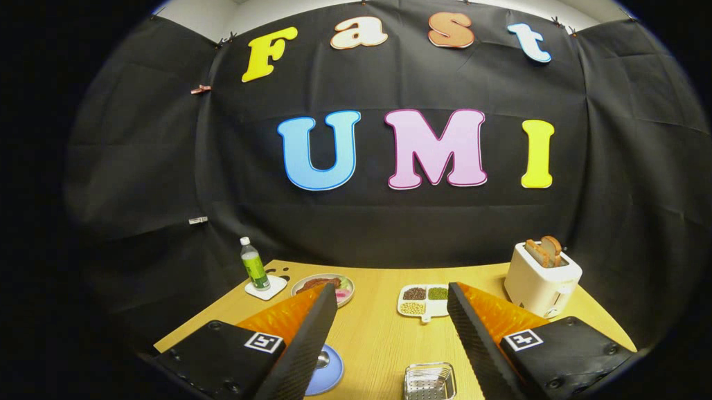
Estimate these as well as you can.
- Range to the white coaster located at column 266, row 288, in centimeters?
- Roughly 67.3cm.
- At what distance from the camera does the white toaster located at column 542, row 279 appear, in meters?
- I'd say 0.323m.
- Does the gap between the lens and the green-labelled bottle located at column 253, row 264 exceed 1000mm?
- no
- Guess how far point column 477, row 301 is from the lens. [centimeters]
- Somewhere near 10.3cm.
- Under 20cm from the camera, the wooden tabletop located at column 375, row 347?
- no
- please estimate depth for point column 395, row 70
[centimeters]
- The camera is 70.4cm from point column 395, row 70.
